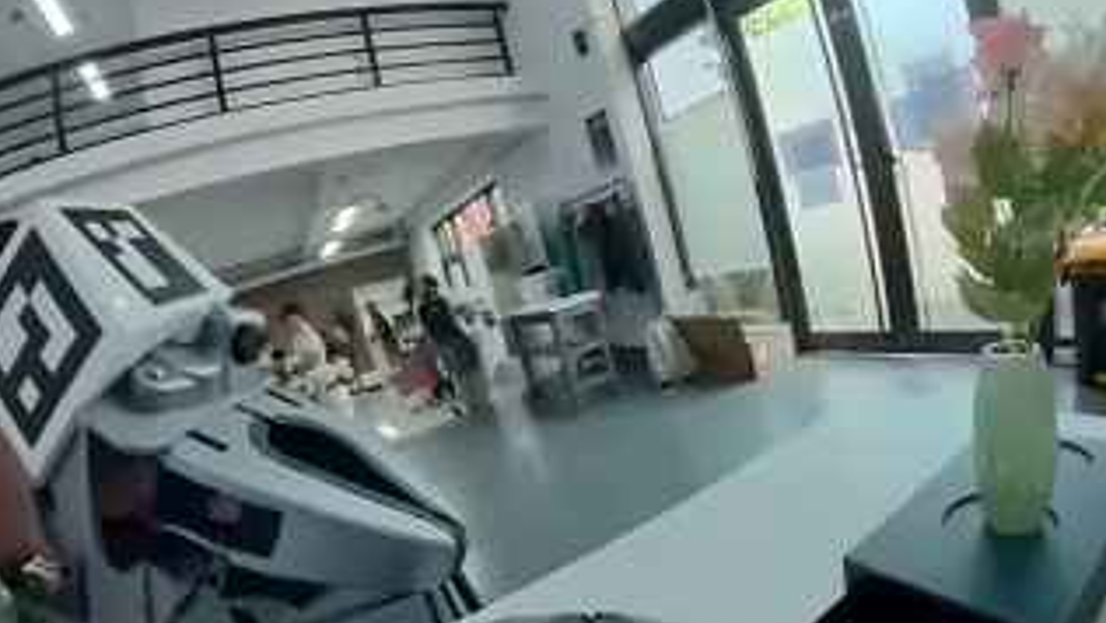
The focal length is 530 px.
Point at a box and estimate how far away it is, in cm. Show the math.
Pixel: (733, 348)
Edges: (694, 350), (792, 350)
Apparent size = 792 - 694 = 98 px
Real size: about 67.5 cm
Distance = focal length * real size / apparent size = 530 * 67.5 / 98 = 365.1 cm
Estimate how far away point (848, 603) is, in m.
0.322
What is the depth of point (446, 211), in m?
6.230
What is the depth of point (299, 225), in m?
5.527
